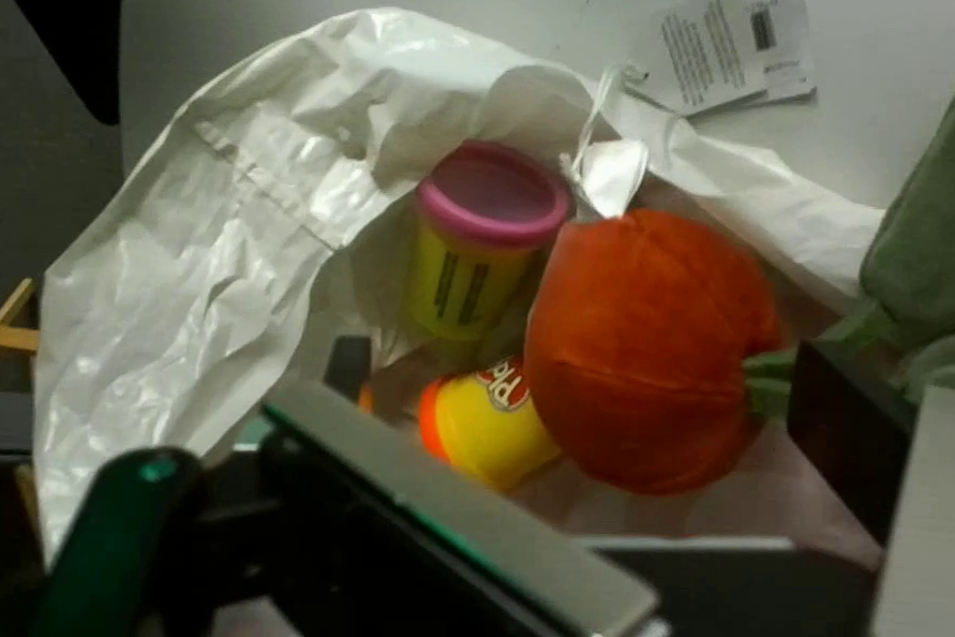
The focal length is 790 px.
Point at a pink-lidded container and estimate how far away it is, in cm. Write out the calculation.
Position in the image: (463, 282)
Edge pixels: (416, 211), (524, 280)
Size in pixels = √((524 - 416)² + (280 - 211)²) = 128 px
Physical size ≈ 4.3 cm
Depth = focal length × physical size / size in pixels = 790 × 4.3 / 128 = 26.5 cm
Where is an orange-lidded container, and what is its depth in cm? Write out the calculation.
Position in the image: (497, 427)
Edge pixels: (460, 377), (509, 489)
Size in pixels = √((509 - 460)² + (489 - 377)²) = 122 px
Physical size ≈ 4.2 cm
Depth = focal length × physical size / size in pixels = 790 × 4.2 / 122 = 27.2 cm
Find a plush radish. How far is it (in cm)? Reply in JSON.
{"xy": [647, 347], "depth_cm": 20.4}
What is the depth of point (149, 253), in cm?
23.7
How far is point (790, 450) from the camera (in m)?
0.268
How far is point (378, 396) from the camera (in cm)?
31.6
